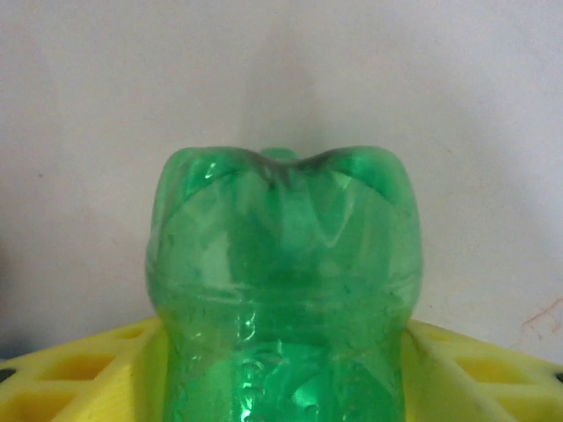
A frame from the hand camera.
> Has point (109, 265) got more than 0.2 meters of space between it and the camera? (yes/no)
no
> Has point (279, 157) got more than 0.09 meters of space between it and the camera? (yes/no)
yes
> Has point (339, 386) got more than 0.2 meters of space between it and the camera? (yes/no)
no
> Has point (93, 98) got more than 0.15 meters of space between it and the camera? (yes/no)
no
